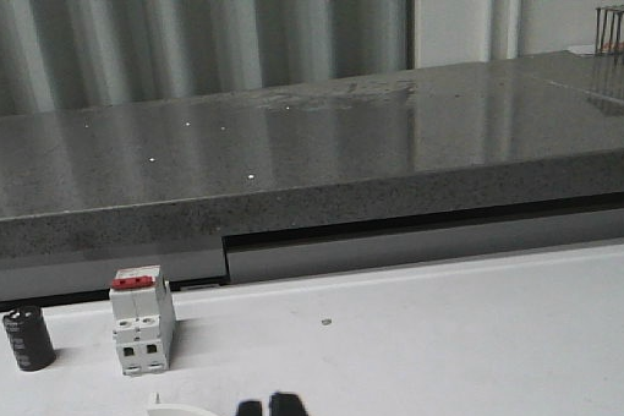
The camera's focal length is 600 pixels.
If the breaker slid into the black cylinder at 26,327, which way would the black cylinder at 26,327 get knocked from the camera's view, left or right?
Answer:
Left.
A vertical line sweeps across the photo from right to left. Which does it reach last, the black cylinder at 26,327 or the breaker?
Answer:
The black cylinder.
